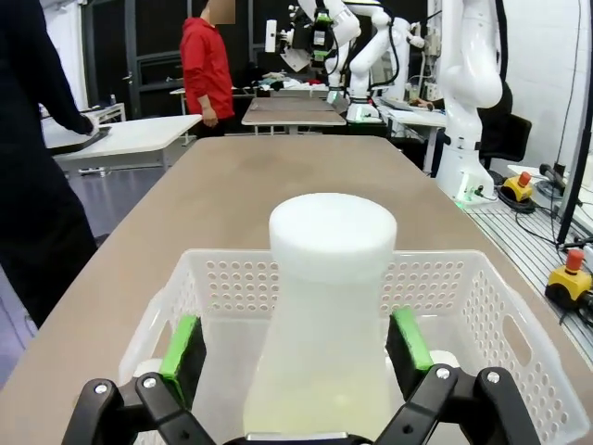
- The spot at [245, 241] vs the spot at [384, 308]: how much deeper into the scene is the first?
- 13.8 centimeters.
- The spot at [71, 151] vs the spot at [161, 222]: how much deeper into the scene is the first?
- 49.3 centimeters.
- The spot at [105, 194] vs the spot at [20, 319]: how much deeper into the scene is the first?
- 159.9 centimeters.
